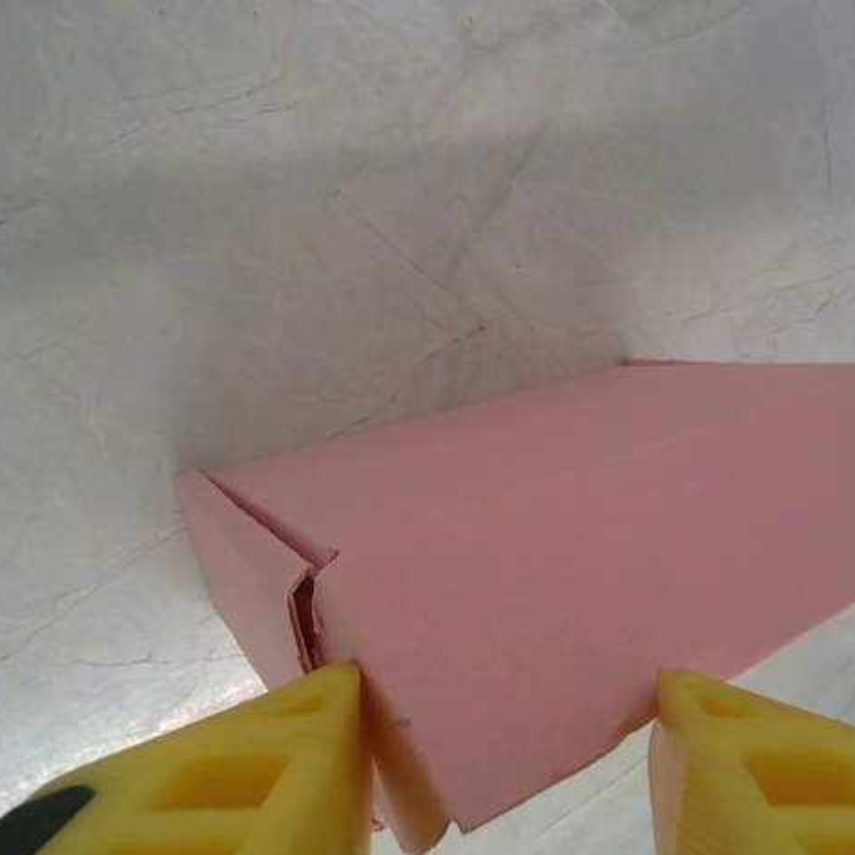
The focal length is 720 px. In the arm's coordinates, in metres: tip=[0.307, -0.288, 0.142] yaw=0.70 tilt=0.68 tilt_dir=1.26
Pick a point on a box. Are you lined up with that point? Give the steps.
Box: at (607, 547)
Going straight down, the gripper lands at: (511, 710)
Error right in the image: about 0.022 m
Error up in the image: about 0.017 m
Image right, in the arm's axes = (cos(yaw), sin(yaw)) = (cos(0.70), sin(0.70)) = (0.765, 0.644)
Image up, in the arm's axes = (-sin(yaw), cos(yaw)) = (-0.644, 0.765)
Move = error right * image right + error up * image up = 0.022 * (0.765, 0.644) + 0.017 * (-0.644, 0.765) = (0.006, 0.027) m
Target = tip + move = (0.307, -0.288) + (0.006, 0.027) = (0.313, -0.261) m
Distance to move = sqrt(0.006^2 + 0.027^2) = 0.028 m
Lined up (within 0.02 m)? 0.028 >= 0.02, so no
